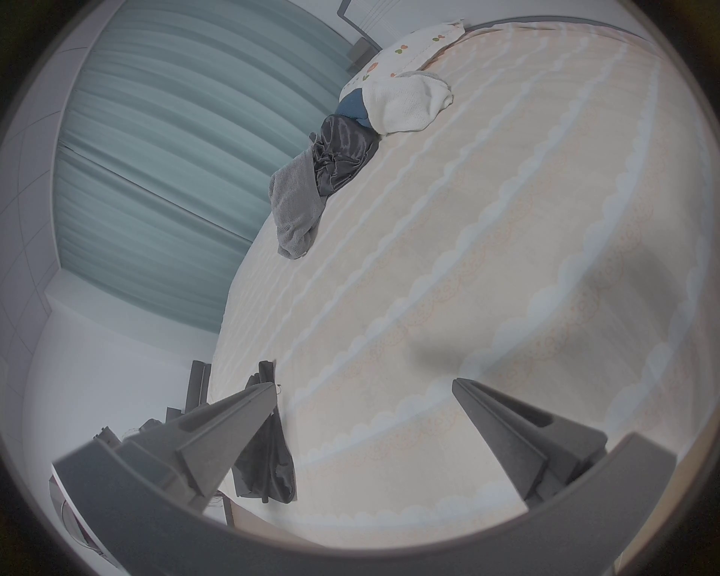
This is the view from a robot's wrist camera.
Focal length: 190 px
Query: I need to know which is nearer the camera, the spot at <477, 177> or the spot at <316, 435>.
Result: spot at <477, 177>
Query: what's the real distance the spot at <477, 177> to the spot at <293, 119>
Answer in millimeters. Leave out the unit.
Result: 1463
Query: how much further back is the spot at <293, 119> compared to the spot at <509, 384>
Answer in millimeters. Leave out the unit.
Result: 925
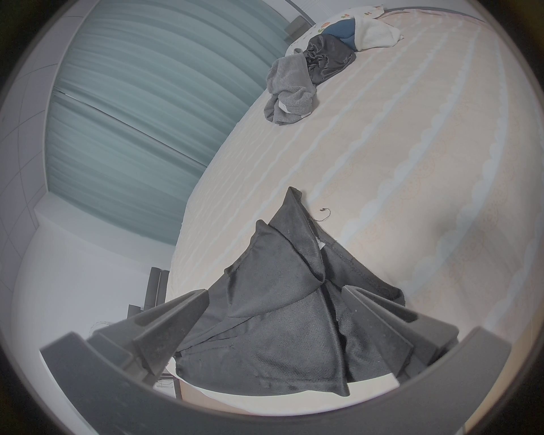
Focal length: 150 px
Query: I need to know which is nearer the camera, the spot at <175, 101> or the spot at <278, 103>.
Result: spot at <278, 103>
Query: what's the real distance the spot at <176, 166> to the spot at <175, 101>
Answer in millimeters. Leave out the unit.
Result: 670
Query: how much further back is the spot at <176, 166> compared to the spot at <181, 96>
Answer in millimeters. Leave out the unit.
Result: 429
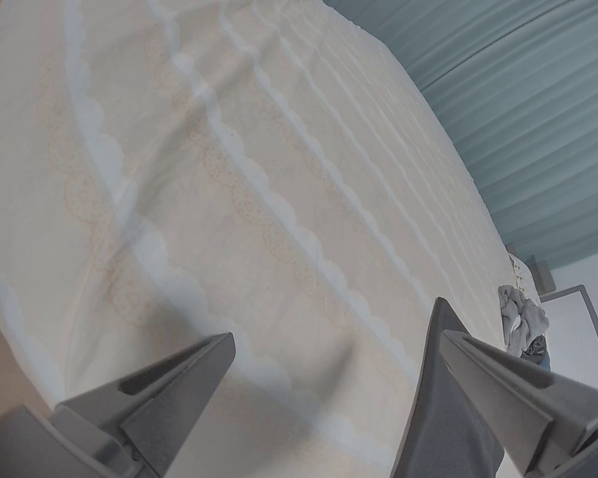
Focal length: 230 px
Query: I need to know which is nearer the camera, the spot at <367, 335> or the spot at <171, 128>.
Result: spot at <171, 128>
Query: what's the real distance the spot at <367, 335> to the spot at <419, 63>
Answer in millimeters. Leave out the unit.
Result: 1620
